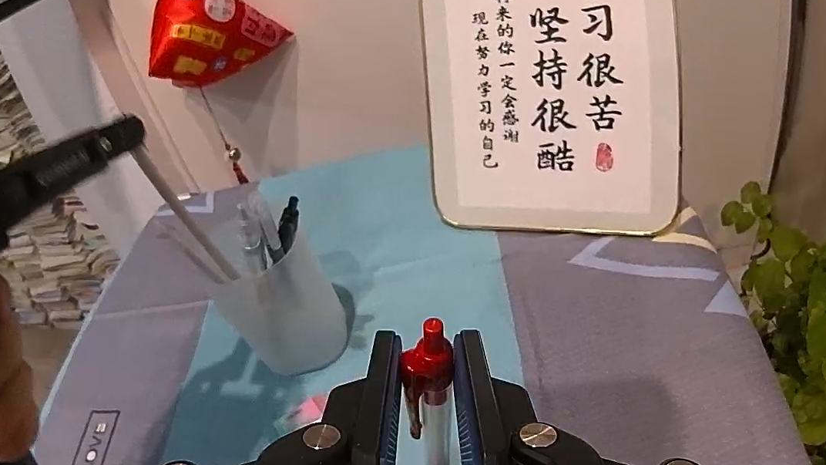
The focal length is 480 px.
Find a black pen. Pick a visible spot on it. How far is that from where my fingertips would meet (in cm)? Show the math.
Where the fingertips would meet: pixel (429, 352), depth ≈ 12.9 cm
Black pen: pixel (290, 218), depth ≈ 25.0 cm
Forward = object depth − fingertip depth = 25.0 − 12.9 = 12.1 cm
Right of the fingertips ≈ -7.4 cm
Down from the fingertips ≈ -3.8 cm
Straight-line distance = √(forward² + right² + down²) = √(12.1² + (-7.4)² + (-3.8)²) = 14.7 cm
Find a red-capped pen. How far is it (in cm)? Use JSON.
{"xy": [427, 371], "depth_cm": 10.8}
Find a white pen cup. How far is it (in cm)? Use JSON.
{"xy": [285, 308], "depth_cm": 27.0}
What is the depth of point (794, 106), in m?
0.661
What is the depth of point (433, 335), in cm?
11.1
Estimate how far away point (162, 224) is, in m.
0.518
